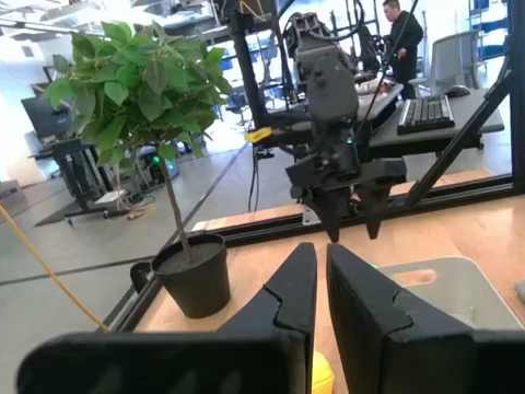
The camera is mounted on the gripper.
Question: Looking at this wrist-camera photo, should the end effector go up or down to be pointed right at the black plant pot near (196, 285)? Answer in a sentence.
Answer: For the jaws to point directly at the black plant pot near (196, 285), the camera frame direction is down.

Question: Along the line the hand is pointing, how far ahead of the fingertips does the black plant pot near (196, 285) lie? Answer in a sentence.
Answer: Projected onto the approach axis, the distance from the fingertips to the black plant pot near (196, 285) comes to 13.7 inches.

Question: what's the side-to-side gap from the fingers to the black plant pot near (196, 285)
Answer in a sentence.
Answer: Taken left-right from the claw, the black plant pot near (196, 285) is located 5.9 inches to the left.

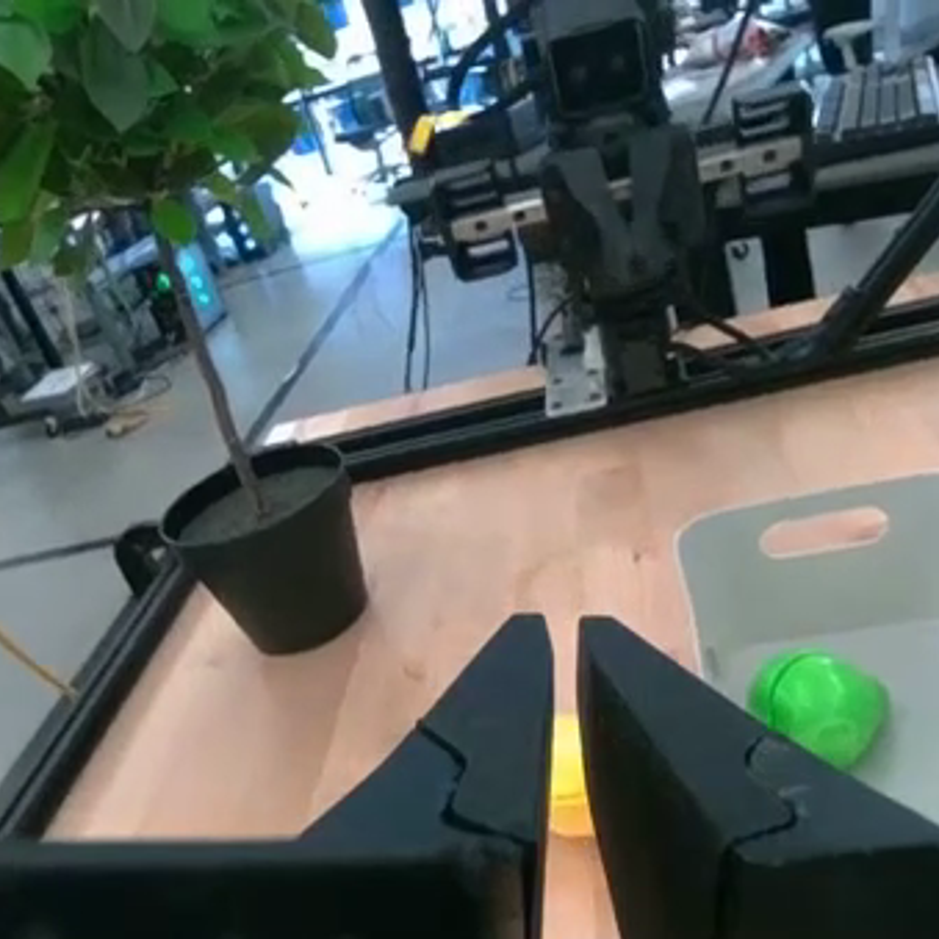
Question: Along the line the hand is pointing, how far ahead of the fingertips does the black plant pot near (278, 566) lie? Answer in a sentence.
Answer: Projected onto the approach axis, the distance from the fingertips to the black plant pot near (278, 566) comes to 15.0 inches.

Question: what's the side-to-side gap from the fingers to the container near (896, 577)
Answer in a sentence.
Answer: Taken left-right from the claw, the container near (896, 577) is located 7.3 inches to the right.

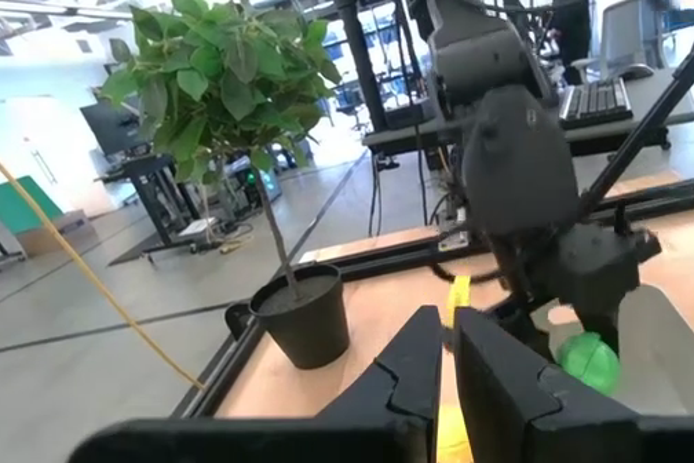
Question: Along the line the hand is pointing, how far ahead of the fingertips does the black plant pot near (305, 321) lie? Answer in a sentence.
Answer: Projected onto the approach axis, the distance from the fingertips to the black plant pot near (305, 321) comes to 14.3 inches.

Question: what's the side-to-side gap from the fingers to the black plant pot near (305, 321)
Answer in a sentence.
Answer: Taken left-right from the claw, the black plant pot near (305, 321) is located 5.2 inches to the left.

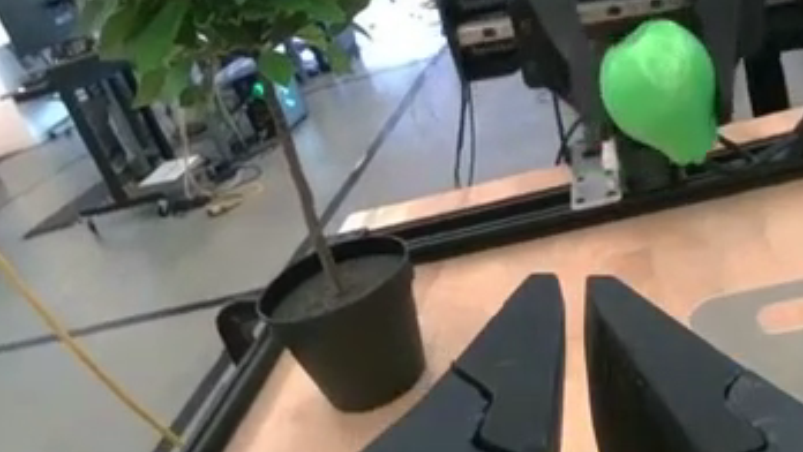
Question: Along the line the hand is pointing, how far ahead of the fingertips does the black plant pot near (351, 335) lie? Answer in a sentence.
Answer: Projected onto the approach axis, the distance from the fingertips to the black plant pot near (351, 335) comes to 14.1 inches.

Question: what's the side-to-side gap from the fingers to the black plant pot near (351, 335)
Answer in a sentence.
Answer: Taken left-right from the claw, the black plant pot near (351, 335) is located 4.8 inches to the left.

